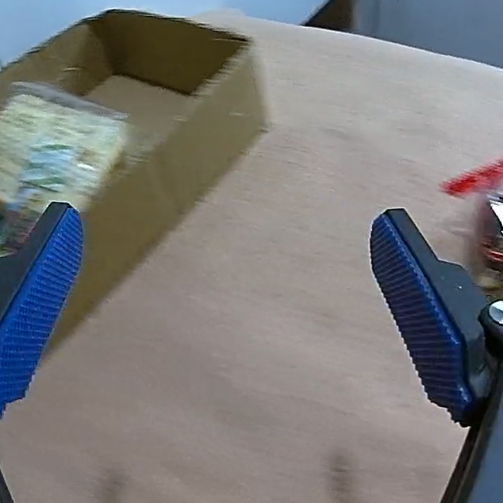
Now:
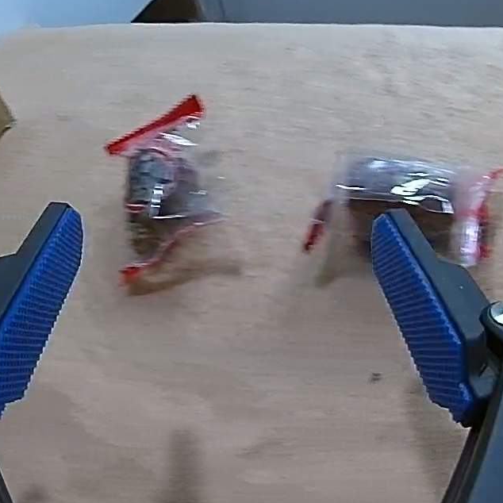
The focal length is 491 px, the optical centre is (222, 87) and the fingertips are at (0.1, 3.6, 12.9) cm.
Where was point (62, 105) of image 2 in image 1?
[333, 119]
